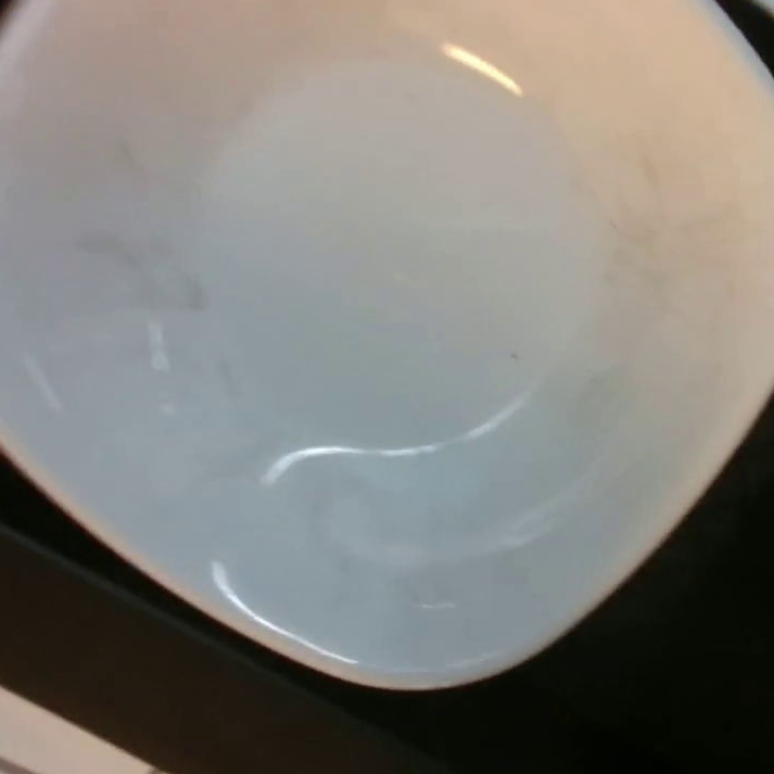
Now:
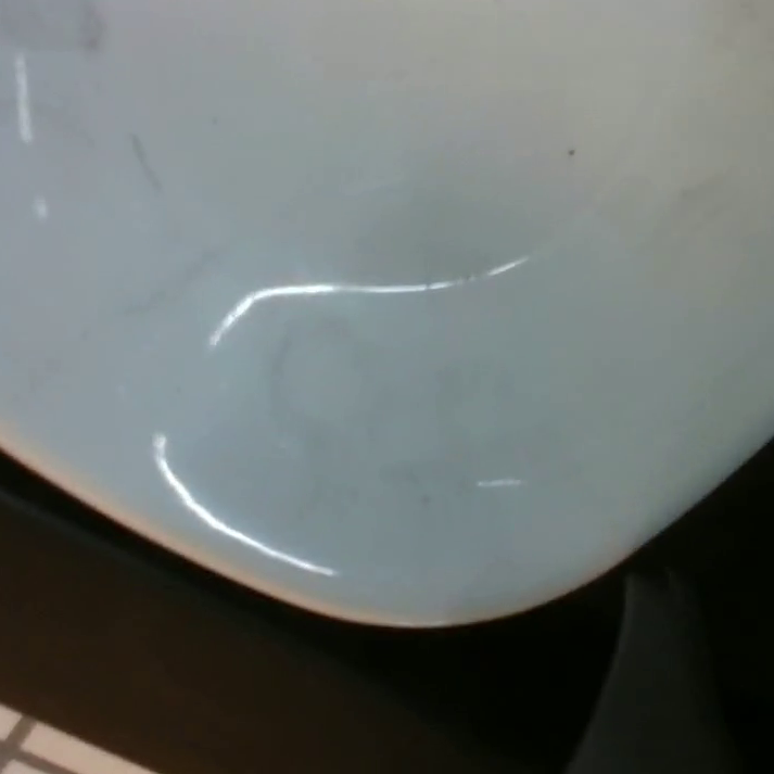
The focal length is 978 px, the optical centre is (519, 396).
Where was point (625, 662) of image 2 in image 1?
on the gripper
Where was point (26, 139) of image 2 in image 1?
[154, 366]
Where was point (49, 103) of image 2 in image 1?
[168, 343]
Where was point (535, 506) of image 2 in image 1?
[491, 602]
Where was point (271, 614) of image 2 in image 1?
[305, 685]
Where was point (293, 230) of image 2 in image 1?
[324, 416]
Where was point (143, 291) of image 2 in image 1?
[223, 460]
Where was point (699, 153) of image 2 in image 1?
[599, 352]
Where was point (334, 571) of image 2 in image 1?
[348, 649]
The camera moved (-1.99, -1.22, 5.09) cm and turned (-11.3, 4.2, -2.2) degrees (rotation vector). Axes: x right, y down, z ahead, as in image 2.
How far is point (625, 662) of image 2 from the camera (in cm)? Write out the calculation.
Same point in image 1: it moves with the camera, so can't triangulate
Estimated depth: about 8.9 cm
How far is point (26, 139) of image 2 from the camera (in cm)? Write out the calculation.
Same point in image 1: (154, 366)
Lens distortion: small
Corrected for the turn = (154, 366) rotated by (11.3, -4.2, 2.2) degrees = (63, 149)
Parallax in x = 63 - 26 = 37 px
Pixels from centre = 63 - 519 = -456 px
Depth = (focal length * move right - pixels from centre * move ahead) / parallax = (978 * (-1.99) - (-456) * 5.09) / 37 = (-1946.22 - (-2321.04)) / 37 = 374.82 / 37 = 10.1 cm
